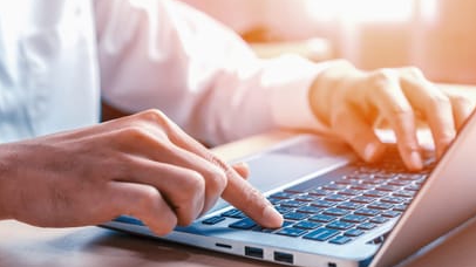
Question: distance from camera to the keyboard key at [321, 234]? (in millimetres) Roughly is fine. Leave out the unit.
Answer: 711

